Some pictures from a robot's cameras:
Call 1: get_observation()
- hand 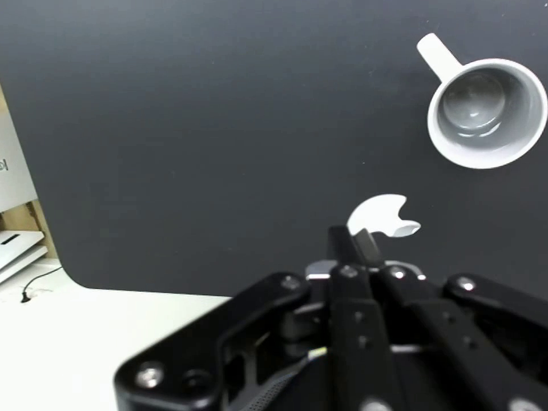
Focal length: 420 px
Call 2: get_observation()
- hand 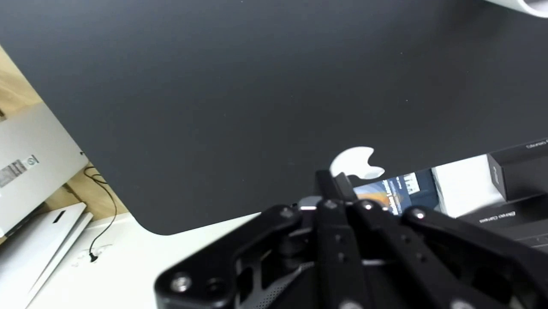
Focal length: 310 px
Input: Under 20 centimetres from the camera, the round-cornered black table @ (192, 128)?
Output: no
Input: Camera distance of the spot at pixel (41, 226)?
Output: The z-distance from the camera to the spot at pixel (41, 226) is 166.3 centimetres.
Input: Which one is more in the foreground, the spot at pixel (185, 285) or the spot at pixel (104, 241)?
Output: Of the spot at pixel (185, 285) and the spot at pixel (104, 241), the lower depth value goes to the spot at pixel (185, 285).
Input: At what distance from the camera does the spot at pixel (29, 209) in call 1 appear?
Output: From where the picture was taken, the spot at pixel (29, 209) in call 1 is about 185.8 centimetres away.
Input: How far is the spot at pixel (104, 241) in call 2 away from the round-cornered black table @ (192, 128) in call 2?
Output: The direct distance between the spot at pixel (104, 241) in call 2 and the round-cornered black table @ (192, 128) in call 2 works out to 132.6 centimetres.
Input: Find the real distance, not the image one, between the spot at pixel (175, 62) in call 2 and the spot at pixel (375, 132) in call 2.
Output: The spot at pixel (175, 62) in call 2 and the spot at pixel (375, 132) in call 2 sit about 32.1 centimetres from each other.
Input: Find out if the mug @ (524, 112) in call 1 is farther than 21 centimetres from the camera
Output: yes
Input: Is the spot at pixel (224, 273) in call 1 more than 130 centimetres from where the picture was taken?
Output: no
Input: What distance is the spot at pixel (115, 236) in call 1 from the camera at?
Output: The photo places the spot at pixel (115, 236) in call 1 at a depth of 68.8 centimetres.
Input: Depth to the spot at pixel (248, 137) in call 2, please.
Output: The photo places the spot at pixel (248, 137) in call 2 at a depth of 52.0 centimetres.
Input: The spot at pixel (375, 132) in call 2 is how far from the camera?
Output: The distance between the lens and the spot at pixel (375, 132) in call 2 is 49.0 centimetres.
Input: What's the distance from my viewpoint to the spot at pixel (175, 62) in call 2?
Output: From the lens, the spot at pixel (175, 62) in call 2 is about 46.9 centimetres away.
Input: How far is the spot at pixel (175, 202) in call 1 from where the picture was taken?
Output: The depth of the spot at pixel (175, 202) in call 1 is 62.4 centimetres.
